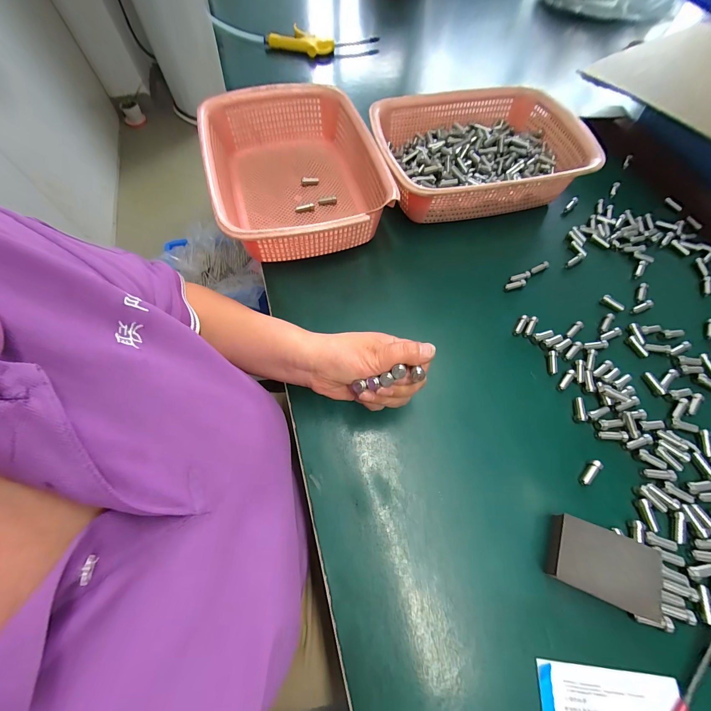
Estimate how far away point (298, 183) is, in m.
0.396
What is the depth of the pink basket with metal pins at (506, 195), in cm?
46.2
